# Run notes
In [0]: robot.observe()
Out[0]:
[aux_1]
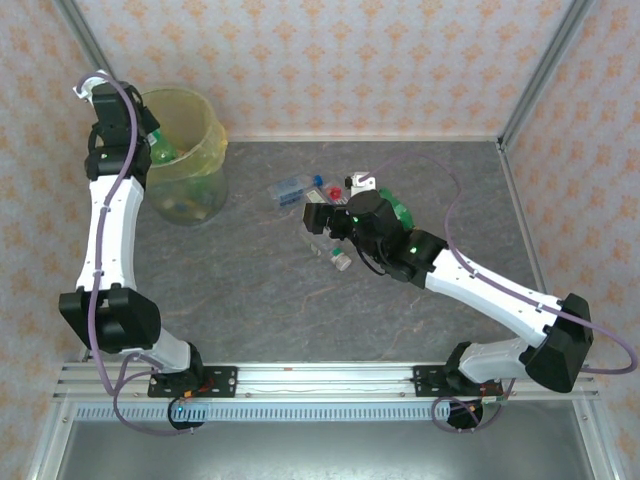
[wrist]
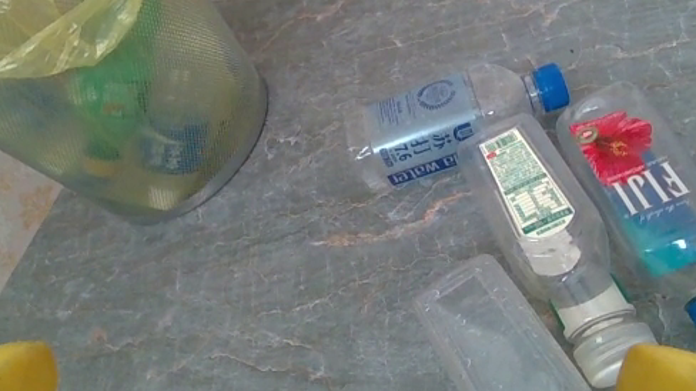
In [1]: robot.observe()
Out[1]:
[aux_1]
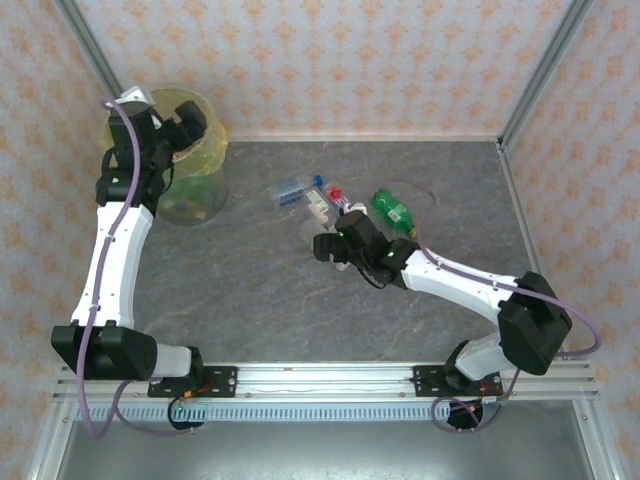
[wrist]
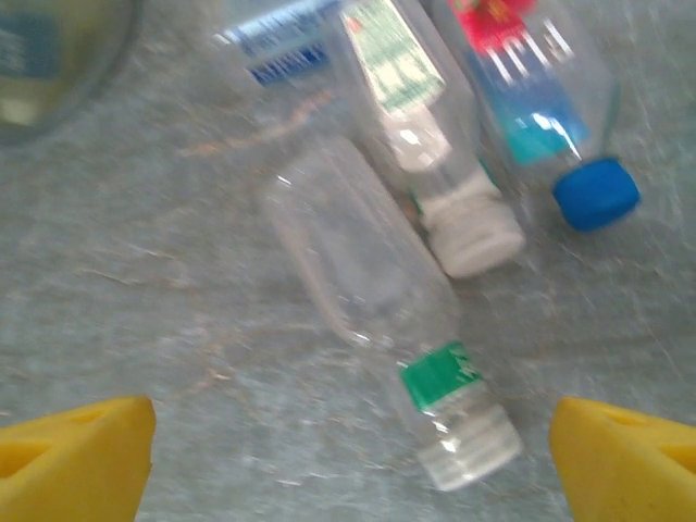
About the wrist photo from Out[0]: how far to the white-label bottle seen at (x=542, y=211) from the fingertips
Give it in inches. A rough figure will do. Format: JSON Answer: {"estimate_in": 10}
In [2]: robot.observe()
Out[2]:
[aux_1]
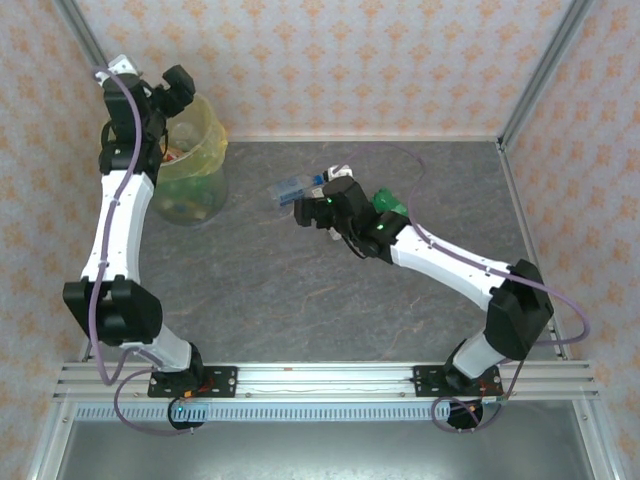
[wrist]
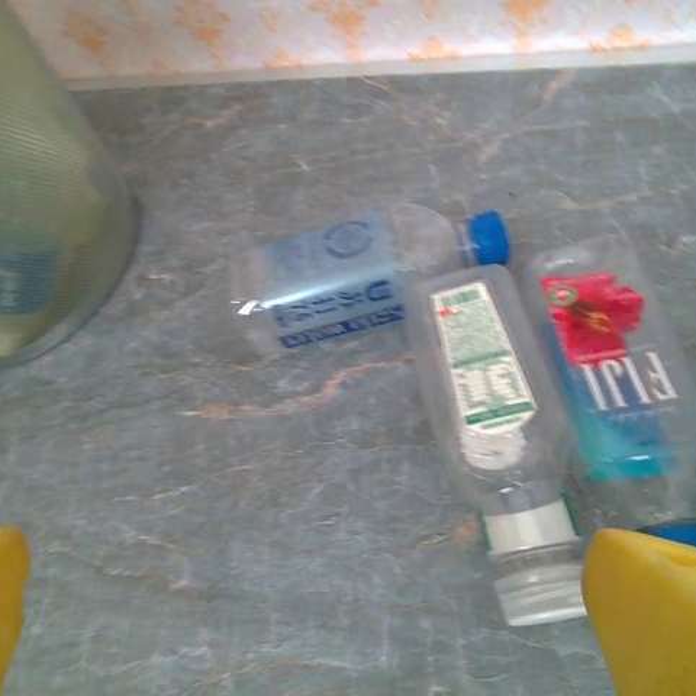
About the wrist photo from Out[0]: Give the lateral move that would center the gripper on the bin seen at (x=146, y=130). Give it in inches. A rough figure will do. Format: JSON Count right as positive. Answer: {"right_in": -6}
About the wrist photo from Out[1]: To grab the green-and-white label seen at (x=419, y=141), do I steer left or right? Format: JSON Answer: {"estimate": "right"}
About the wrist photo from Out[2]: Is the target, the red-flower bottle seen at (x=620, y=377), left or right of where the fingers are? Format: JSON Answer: {"estimate": "right"}
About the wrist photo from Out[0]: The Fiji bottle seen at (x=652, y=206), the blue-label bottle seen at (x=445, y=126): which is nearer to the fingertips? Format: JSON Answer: {"estimate": "Fiji bottle"}
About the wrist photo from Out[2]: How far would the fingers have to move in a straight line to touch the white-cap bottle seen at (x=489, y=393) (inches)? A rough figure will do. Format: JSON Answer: {"estimate_in": 7}
